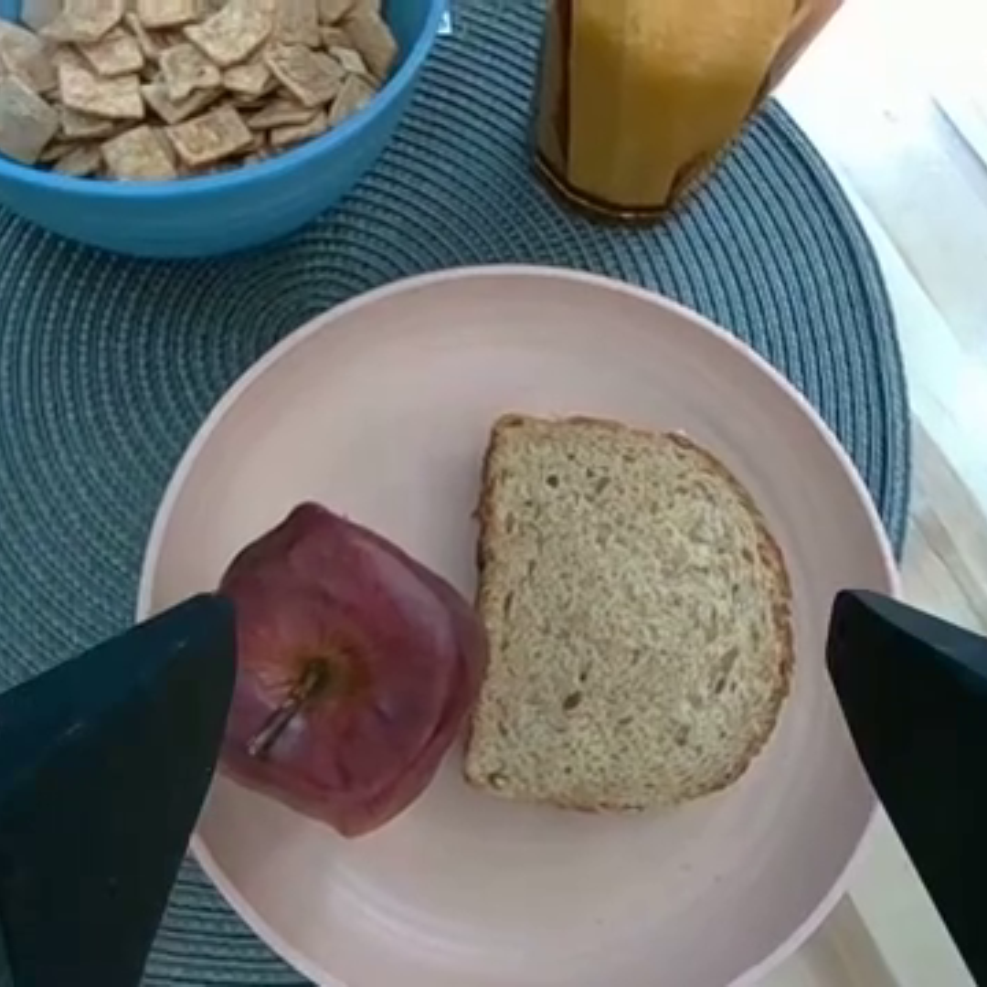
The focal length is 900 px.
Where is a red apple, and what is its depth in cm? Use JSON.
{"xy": [360, 640], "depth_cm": 16.8}
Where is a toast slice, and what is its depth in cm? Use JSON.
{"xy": [634, 588], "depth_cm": 23.4}
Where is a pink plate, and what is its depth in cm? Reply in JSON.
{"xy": [503, 892], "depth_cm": 22.0}
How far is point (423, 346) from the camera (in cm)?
25.6
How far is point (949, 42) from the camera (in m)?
0.341
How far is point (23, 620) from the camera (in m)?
0.234
